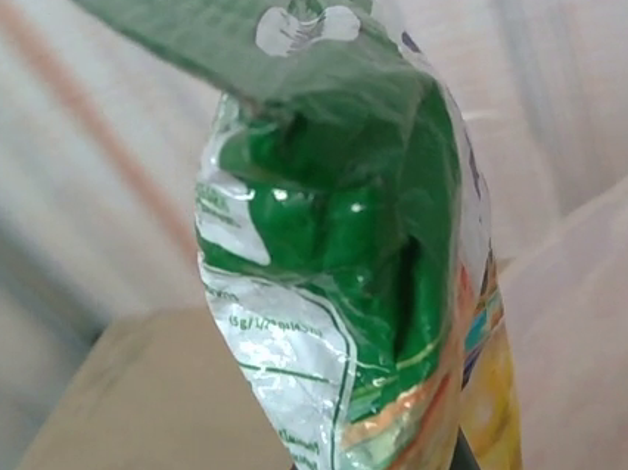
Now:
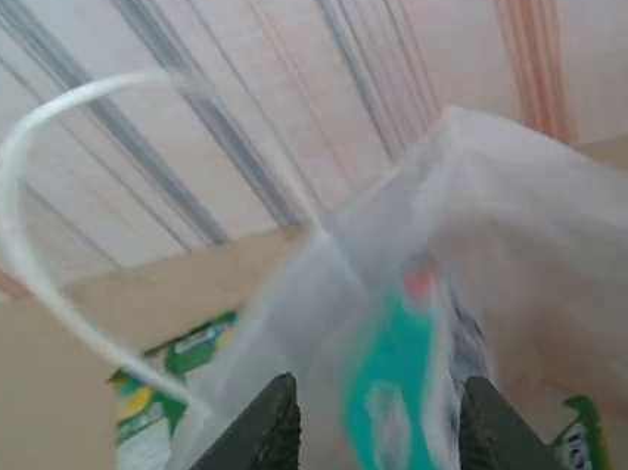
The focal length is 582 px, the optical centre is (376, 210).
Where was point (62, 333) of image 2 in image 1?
hidden
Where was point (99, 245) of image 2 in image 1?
hidden
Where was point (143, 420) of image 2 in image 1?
hidden
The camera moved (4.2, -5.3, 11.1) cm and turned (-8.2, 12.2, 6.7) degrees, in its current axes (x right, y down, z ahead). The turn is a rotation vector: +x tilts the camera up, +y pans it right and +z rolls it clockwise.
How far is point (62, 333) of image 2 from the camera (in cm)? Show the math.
Same point in image 1: hidden, so can't triangulate
Depth: about 62.3 cm
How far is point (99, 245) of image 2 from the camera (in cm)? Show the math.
Same point in image 1: hidden, so can't triangulate
Depth: about 61.9 cm
